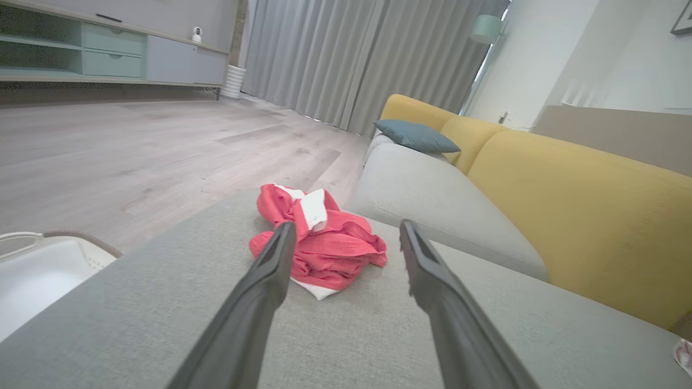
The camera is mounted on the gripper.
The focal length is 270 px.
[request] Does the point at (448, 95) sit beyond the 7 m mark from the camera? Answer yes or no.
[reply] no
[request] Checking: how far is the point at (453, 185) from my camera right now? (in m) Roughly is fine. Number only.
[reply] 1.05
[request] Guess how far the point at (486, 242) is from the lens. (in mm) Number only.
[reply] 700
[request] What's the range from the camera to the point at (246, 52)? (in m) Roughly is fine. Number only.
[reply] 3.58
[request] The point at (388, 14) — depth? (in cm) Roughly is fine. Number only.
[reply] 325
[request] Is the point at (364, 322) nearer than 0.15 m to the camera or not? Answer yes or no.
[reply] no
